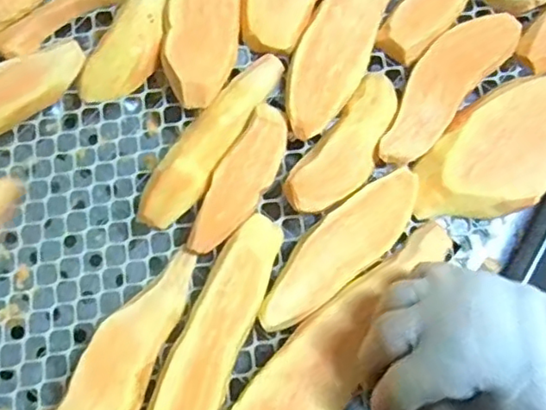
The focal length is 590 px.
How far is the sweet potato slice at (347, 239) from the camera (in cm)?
44.0
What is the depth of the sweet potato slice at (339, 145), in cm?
47.1
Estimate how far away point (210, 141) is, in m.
0.467
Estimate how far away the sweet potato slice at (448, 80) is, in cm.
47.6
